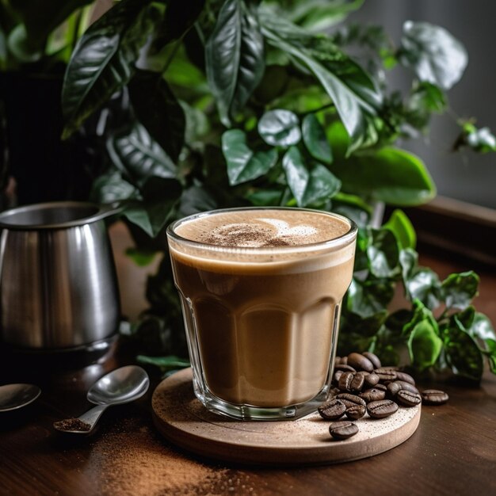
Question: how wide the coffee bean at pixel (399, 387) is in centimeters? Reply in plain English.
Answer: Probably around 0.7 cm.

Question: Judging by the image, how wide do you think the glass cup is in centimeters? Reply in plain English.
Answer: Something like 9.7 cm.

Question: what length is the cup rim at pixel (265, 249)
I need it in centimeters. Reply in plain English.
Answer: Around 8.4 cm long.

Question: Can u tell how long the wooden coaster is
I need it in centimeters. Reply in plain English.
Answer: Around 11.2 cm long.

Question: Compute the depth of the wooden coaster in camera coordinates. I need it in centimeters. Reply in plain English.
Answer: 45.6 cm, roughly.

